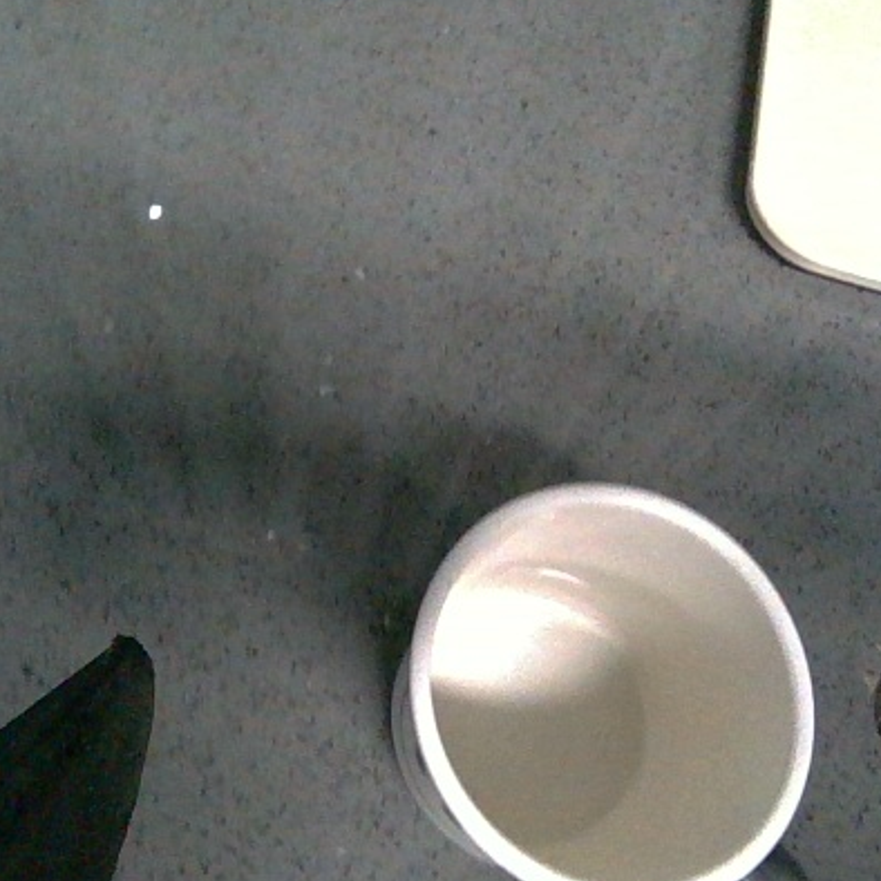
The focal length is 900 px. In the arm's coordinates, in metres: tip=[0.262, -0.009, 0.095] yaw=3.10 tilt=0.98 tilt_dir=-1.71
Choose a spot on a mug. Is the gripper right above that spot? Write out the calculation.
Mug: at (602, 705)
Spot straight below the gripper: (361, 815)
Error right in the image ≈ 0.072 m
Error up in the image ≈ 0.033 m
Image right, in the arm's axes = (cos(yaw), sin(yaw)) = (cos(3.10), sin(3.10)) = (-0.999, 0.042)
Image up, in the arm's axes = (-sin(yaw), cos(yaw)) = (-0.042, -0.999)
Move = error right × image right + error up × image up = 0.072 × (-0.999, 0.042) + 0.033 × (-0.042, -0.999) = (-0.073, -0.030) m
Goal = tip + move = (0.262, -0.009) + (-0.073, -0.030) = (0.189, -0.039) m
Distance to move = √((-0.073)² + (-0.030)²) = 0.079 m
Lined up (within 0.02 m)? 0.079 ≥ 0.02, so no
